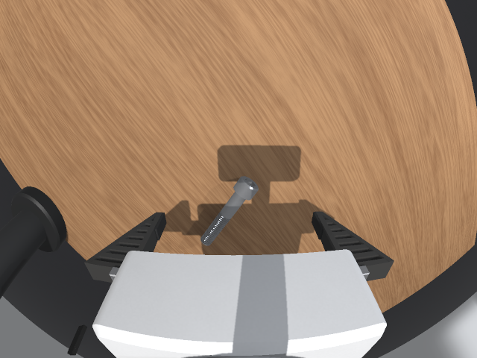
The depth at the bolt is 7.8 in.
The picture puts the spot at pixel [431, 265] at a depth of 10.9 in.
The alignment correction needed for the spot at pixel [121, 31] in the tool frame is 3.8 in left and 5.3 in up.
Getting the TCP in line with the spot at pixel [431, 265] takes 12.8 in right and 6.4 in down.
